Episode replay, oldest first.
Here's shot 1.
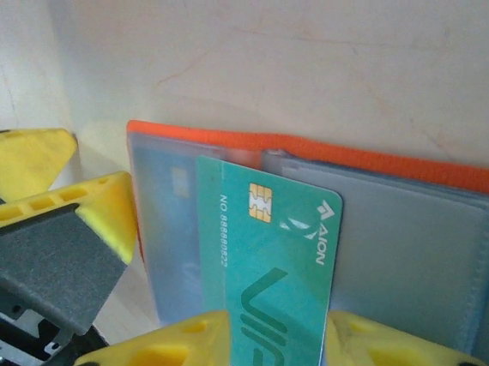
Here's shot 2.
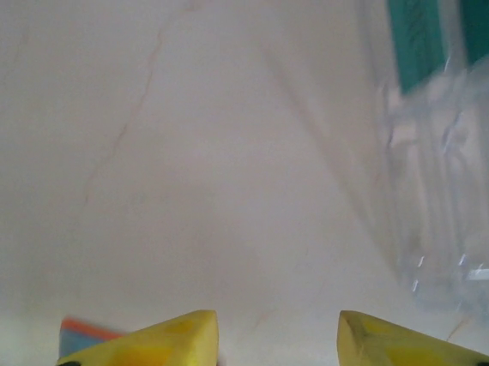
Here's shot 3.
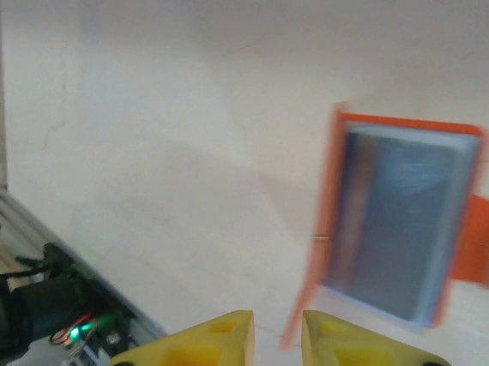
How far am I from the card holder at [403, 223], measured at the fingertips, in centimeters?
10.5 centimeters
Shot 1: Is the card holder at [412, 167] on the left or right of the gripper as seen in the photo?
Right
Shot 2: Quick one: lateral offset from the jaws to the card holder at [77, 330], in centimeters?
Left: 16.6 centimeters
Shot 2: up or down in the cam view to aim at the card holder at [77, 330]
Down
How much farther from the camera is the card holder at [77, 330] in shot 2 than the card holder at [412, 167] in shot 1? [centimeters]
20.1 centimeters
